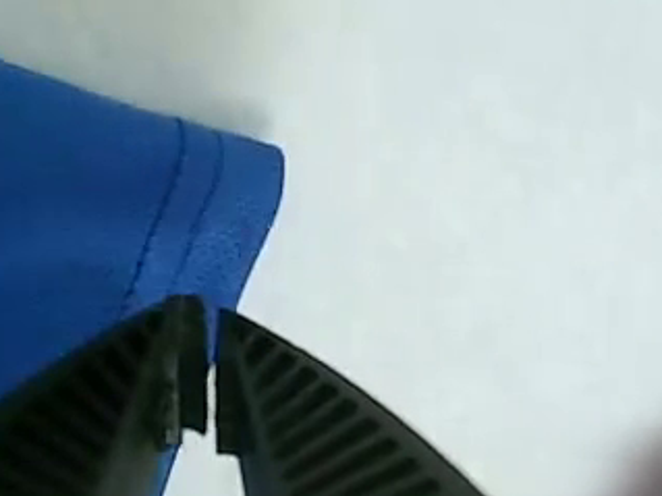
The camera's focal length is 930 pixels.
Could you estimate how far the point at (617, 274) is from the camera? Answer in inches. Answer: 6.3 in.
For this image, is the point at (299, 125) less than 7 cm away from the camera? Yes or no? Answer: No.
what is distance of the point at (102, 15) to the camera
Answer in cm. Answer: 13.4 cm.
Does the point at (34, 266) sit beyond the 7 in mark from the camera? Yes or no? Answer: No.
